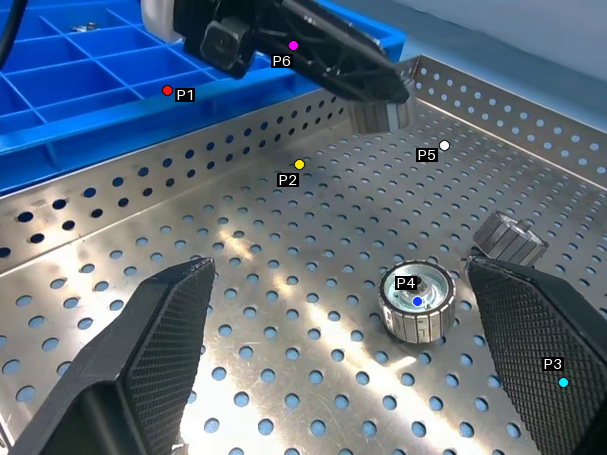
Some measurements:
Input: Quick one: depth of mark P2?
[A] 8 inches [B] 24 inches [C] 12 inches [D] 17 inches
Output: [C]
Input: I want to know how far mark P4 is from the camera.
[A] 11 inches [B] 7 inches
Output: [B]
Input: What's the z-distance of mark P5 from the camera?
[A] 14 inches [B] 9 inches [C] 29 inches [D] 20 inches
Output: [A]
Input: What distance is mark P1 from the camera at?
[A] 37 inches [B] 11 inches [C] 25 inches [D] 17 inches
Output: [B]
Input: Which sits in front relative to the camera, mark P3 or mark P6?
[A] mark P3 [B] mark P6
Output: [A]
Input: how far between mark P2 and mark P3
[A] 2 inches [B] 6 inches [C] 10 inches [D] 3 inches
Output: [C]
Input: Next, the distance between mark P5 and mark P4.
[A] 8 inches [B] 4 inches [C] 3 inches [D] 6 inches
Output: [A]
